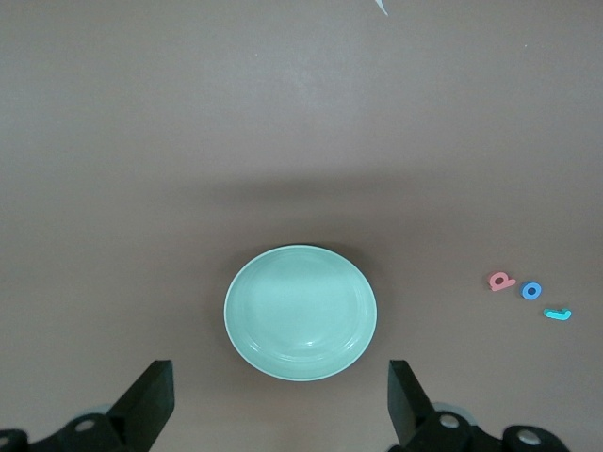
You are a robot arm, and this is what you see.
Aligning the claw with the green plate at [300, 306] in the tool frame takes 0.4 cm right and 7.0 cm down.
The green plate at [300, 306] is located 33.3 cm from the end effector's fingertips.
